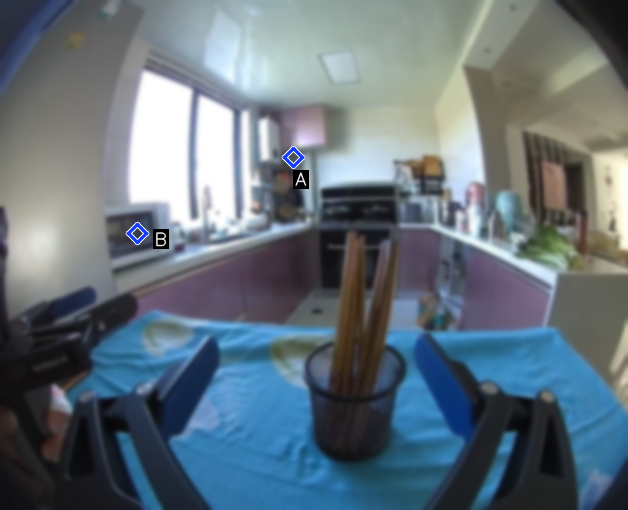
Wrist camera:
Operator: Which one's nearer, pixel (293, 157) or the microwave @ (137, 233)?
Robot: The microwave @ (137, 233)
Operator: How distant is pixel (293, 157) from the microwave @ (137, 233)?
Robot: Roughly 2.51 metres
